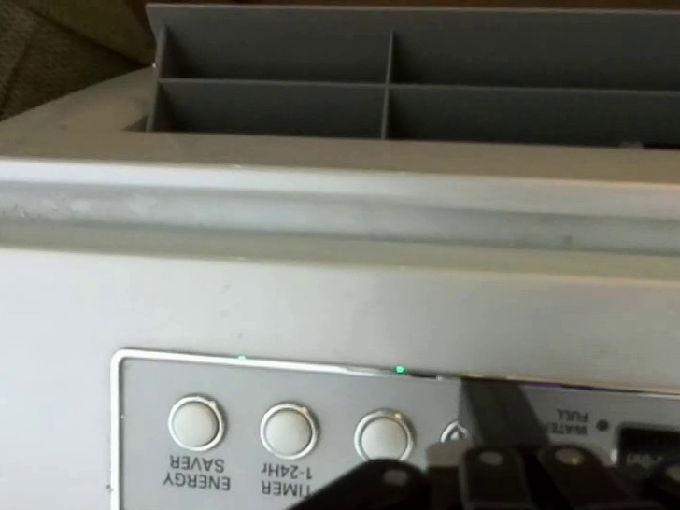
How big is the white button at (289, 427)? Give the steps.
Actual size ≈ 1.5 cm
Opposite edges: (289, 403), (289, 459)
Size in the image = 459 − 403 = 56 px
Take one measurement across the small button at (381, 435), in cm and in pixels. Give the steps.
Actual size ≈ 1.5 cm
Opposite edges: (354, 435), (412, 435)
Size in the image = 412 − 354 = 58 px
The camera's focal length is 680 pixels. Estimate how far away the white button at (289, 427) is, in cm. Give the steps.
Depth = focal length × actual size ÷ size in the image = 680 × 1.5 ÷ 56 = 18.2 cm
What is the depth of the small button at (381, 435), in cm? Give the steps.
Depth = focal length × actual size ÷ size in the image = 680 × 1.5 ÷ 58 = 17.6 cm
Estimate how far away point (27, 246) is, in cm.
19.0
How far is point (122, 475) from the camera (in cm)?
19.2
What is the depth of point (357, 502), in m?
0.112
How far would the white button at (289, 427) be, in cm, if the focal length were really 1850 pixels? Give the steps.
Depth = focal length × actual size ÷ size in the image = 1850 × 1.5 ÷ 56 = 49.6 cm
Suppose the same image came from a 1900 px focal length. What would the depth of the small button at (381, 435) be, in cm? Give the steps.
Depth = focal length × actual size ÷ size in the image = 1900 × 1.5 ÷ 58 = 49.1 cm
